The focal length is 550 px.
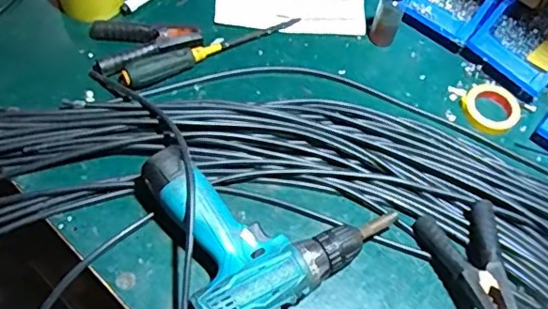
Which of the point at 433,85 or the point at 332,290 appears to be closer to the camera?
the point at 332,290

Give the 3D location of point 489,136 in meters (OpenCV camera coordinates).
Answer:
(0.274, -0.023, 0.708)

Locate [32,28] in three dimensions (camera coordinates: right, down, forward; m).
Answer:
(-0.311, -0.162, 0.710)

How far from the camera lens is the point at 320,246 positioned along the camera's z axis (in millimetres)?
557

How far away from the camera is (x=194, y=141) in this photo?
0.631 meters

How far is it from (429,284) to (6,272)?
942mm

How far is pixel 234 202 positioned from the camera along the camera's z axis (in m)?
0.616

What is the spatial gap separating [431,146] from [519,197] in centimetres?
11.5

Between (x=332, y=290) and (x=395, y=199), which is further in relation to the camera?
(x=395, y=199)

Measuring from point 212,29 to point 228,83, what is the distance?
0.090 m

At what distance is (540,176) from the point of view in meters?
0.675

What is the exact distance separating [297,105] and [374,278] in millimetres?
228

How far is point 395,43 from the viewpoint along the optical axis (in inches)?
30.54

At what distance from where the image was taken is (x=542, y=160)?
0.697 metres

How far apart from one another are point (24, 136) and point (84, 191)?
0.090 metres

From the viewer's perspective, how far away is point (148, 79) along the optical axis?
0.678 m

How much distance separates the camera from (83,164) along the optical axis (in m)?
0.616

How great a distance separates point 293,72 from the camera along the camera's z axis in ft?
2.390

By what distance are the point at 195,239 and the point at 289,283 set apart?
0.328ft

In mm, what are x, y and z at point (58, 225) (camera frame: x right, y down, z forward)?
(-226, 75, 582)

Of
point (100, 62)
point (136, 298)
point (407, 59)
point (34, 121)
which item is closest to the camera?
point (136, 298)

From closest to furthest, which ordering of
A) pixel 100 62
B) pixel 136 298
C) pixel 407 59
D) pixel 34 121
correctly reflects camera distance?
pixel 136 298 < pixel 34 121 < pixel 100 62 < pixel 407 59
